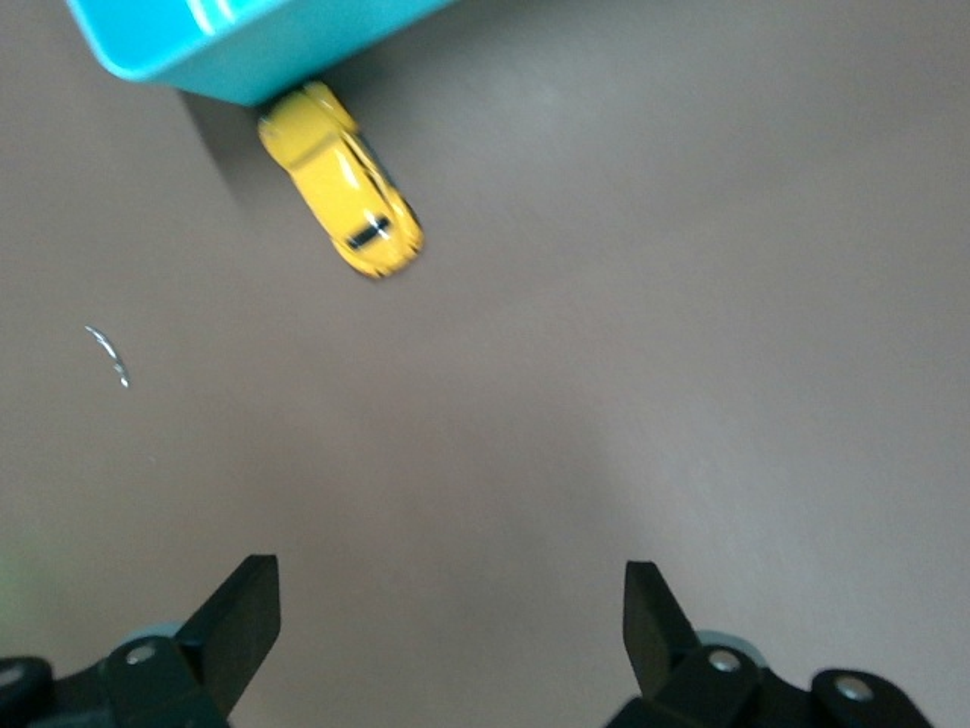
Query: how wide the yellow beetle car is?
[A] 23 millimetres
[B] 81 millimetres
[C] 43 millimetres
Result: [C]
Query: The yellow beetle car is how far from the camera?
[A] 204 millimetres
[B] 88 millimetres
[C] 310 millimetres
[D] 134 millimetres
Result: [C]
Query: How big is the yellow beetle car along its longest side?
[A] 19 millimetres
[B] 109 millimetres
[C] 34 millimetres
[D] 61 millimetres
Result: [B]
